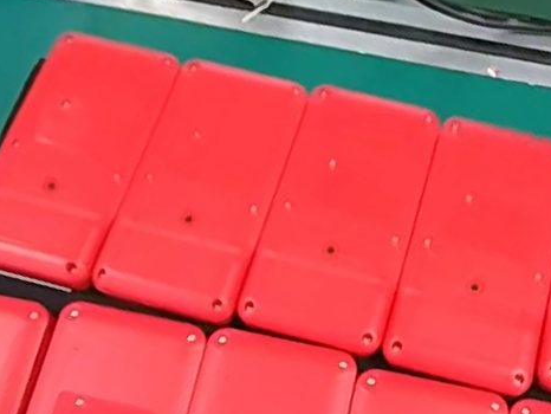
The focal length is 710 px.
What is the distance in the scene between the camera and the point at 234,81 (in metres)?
0.349

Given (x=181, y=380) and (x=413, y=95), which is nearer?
(x=181, y=380)

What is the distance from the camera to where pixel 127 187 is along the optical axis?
32.4 cm

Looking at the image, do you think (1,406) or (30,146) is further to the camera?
(30,146)

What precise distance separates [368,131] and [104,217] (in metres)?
0.122

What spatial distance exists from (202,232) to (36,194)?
0.075 meters

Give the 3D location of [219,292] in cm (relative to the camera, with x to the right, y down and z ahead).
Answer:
(-2.3, 3.6, 29.6)

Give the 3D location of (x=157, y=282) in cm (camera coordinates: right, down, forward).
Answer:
(-4.8, 3.2, 30.1)

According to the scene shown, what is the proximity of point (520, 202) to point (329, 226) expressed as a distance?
8.5cm

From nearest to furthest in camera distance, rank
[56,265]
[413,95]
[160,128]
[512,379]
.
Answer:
[512,379]
[56,265]
[160,128]
[413,95]

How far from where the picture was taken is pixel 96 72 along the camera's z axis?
0.351 metres

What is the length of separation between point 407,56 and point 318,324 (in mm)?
216

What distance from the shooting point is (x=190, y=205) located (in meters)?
0.317

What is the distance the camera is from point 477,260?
295 mm

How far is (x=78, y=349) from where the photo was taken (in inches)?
11.58

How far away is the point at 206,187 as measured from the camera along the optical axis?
321 millimetres

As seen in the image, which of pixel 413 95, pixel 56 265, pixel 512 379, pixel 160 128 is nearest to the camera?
pixel 512 379

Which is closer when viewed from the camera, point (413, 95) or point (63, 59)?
point (63, 59)

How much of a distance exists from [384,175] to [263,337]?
9.1 centimetres

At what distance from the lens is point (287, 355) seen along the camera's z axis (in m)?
0.283

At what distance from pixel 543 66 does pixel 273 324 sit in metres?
0.252

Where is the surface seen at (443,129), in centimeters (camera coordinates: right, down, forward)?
(7.7, -3.5, 32.5)

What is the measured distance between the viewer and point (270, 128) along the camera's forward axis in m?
0.335
